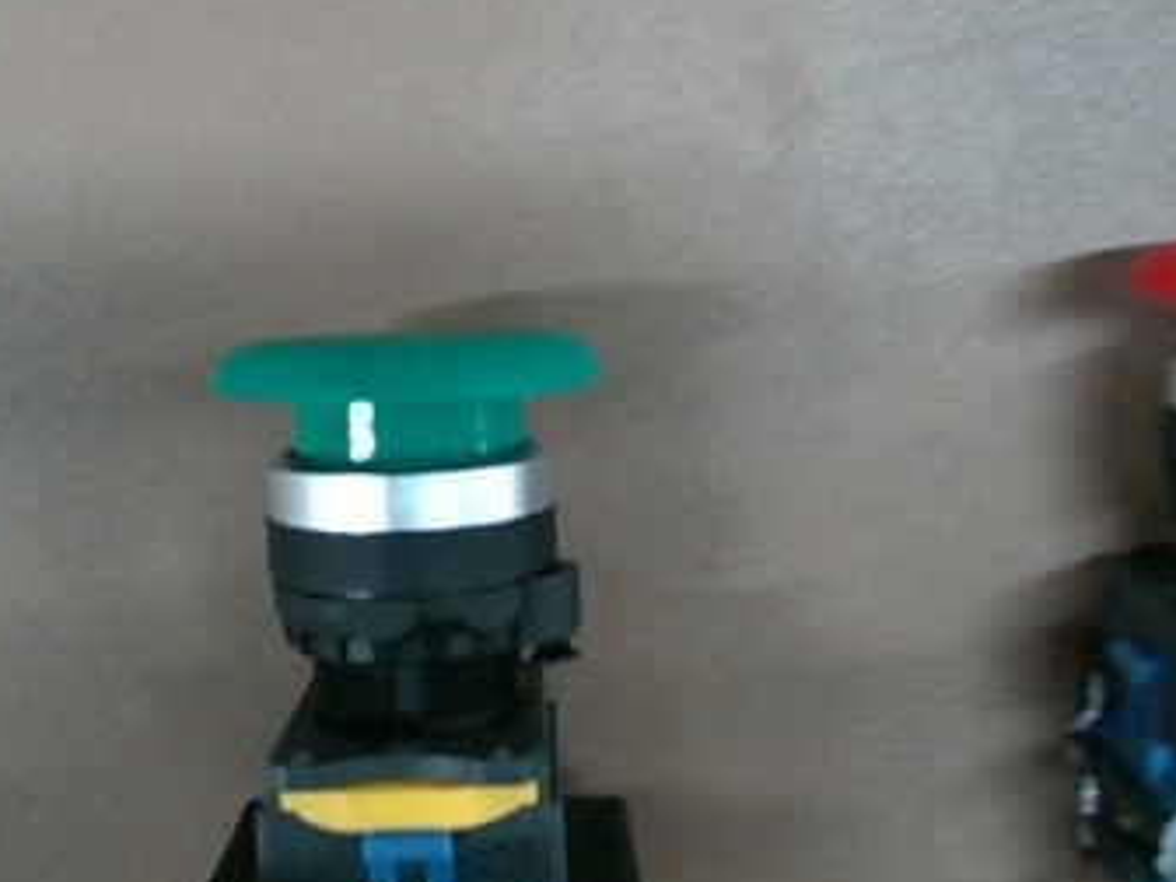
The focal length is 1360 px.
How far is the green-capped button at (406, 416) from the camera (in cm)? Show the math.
True span: about 1.3 cm
Endpoints: (406, 337), (406, 470)
Span in pixels = 470 - 337 = 133 px
Distance from the camera = focal length * true span / span in pixels = 1360 * 1.3 / 133 = 13.3 cm
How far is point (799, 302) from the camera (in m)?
0.161
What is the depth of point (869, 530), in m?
0.164
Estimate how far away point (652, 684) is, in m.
0.167
